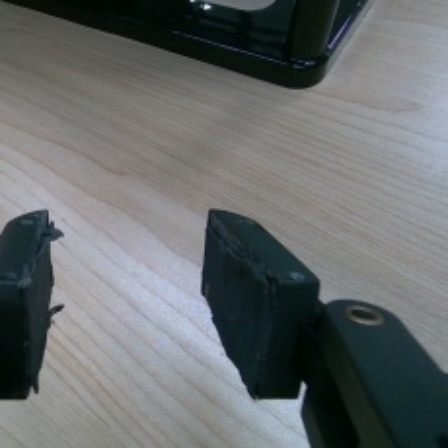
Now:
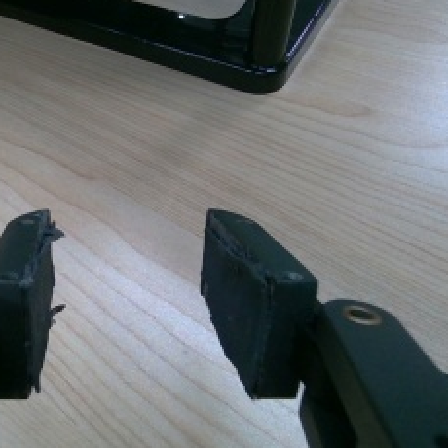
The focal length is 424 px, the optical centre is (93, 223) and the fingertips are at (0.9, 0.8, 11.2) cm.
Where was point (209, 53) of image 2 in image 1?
[244, 45]
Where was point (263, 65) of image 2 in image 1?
[302, 58]
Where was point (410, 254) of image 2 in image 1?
out of view
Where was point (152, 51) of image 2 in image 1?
[186, 44]
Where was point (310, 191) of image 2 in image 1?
[353, 190]
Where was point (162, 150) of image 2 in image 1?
[196, 146]
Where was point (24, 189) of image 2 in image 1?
[52, 184]
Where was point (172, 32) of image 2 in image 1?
[206, 24]
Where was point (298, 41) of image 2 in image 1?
[339, 34]
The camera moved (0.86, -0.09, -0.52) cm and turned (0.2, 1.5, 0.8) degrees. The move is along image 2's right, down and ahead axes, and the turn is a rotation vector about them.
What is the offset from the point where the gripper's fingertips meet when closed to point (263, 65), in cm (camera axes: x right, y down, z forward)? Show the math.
Same point in image 1: (302, 58)
Lens distortion: small
Without the rotation = (302, 58) rotated by (-0.2, -1.5, -0.8) degrees = (286, 59)
Shift in x = 286 - 263 = 23 px
Pixels from centre = 286 - 93 = 193 px
Depth = (focal length × move right - pixels from centre × move ahead) / shift = (424 × 0.86 - 193 × (-0.52)) / 23 = (364.64 - (-100.36)) / 23 = 465 / 23 = 20.2 cm
Right of the camera = (x - centre x) × depth / focal length = (263 - 93) × 20.2 / 424 = 8.1 cm
Down from the camera = (y - centre y) × depth / focal length = (65 - 223) × 20.2 / 424 = -7.5 cm
Offset = (right, down, depth) - fingertips = (8.1, -7.5, 20.2) - (0.9, 0.8, 11.2) = (7.2, -8.3, 9.0) cm
Would the fingertips close on that exact spot? no
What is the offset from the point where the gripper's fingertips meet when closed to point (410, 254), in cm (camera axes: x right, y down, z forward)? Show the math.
Same point in image 1: out of view, so can't triangulate
Estimated depth ≈ 15.4 cm
Right of the camera = (x - centre x) × depth / focal length = (410 - 93) × 15.4 / 424 = 11.5 cm
Down from the camera = (y - centre y) × depth / focal length = (254 - 223) × 15.4 / 424 = 1.1 cm
Offset = (right, down, depth) - fingertips = (11.5, 1.1, 15.4) - (0.9, 0.8, 11.2) = (10.6, 0.3, 4.2) cm
Would the fingertips close on that exact spot? no
